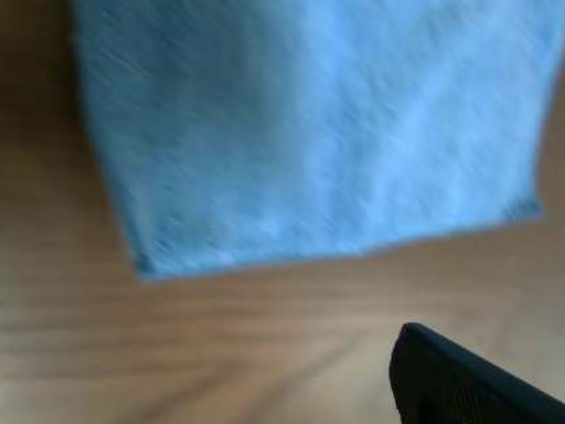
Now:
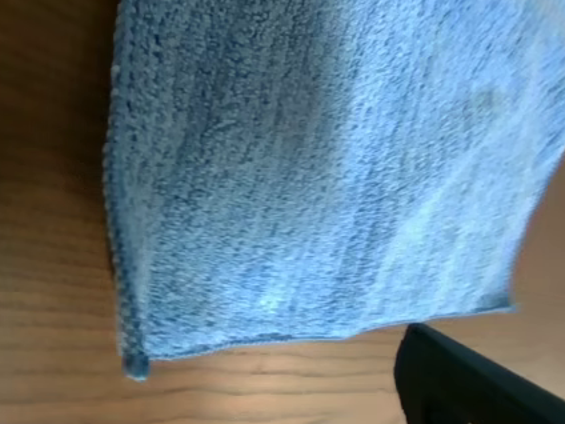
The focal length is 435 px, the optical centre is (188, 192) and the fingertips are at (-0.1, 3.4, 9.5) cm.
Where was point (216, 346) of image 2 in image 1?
[227, 266]
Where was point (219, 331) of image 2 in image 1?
[225, 252]
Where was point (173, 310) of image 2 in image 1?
[175, 232]
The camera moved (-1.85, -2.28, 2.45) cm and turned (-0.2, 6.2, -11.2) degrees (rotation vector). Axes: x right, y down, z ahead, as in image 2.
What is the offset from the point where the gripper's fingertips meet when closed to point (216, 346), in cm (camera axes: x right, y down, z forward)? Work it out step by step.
Same point in image 1: (227, 266)
Lens distortion: small
Without the rotation = (227, 266) rotated by (0.2, -6.2, 11.2) degrees = (165, 266)
Disparity in y = 266 − 346 = -80 px
Pixels from centre = 266 − 192 = 74 px
Depth = (focal length × move down − pixels from centre × move ahead) / disparity = (435 × (-2.28) − 74 × 2.45) / (-80) = (-991.8 − 181.3) / (-80) = -1173.1 / (-80) = 14.7 cm
Right of the camera = (x − centre x) × depth / focal length = (216 − 188) × 14.7 / 435 = 0.9 cm
Down from the camera = (y − centre y) × depth / focal length = (346 − 192) × 14.7 / 435 = 5.2 cm
From the fingertips = (right, down, depth) − fingertips = (0.9, 5.2, 14.7) − (-0.1, 3.4, 9.5) = (1.0, 1.8, 5.2) cm
Between the fingers? no
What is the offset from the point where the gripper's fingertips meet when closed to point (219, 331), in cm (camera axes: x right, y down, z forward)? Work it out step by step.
Same point in image 1: (225, 252)
Lens distortion: small
Without the rotation = (225, 252) rotated by (0.2, -6.2, 11.2) degrees = (166, 252)
Disparity in y = 252 − 331 = -79 px
Pixels from centre = 252 − 192 = 60 px
Depth = (focal length × move down − pixels from centre × move ahead) / disparity = (435 × (-2.28) − 60 × 2.45) / (-79) = (-991.8 − 147) / (-79) = -1138.8 / (-79) = 14.4 cm
Right of the camera = (x − centre x) × depth / focal length = (219 − 188) × 14.4 / 435 = 1.0 cm
Down from the camera = (y − centre y) × depth / focal length = (331 − 192) × 14.4 / 435 = 4.6 cm
From the fingertips = (right, down, depth) − fingertips = (1.0, 4.6, 14.4) − (-0.1, 3.4, 9.5) = (1.1, 1.2, 4.9) cm
Between the fingers? no
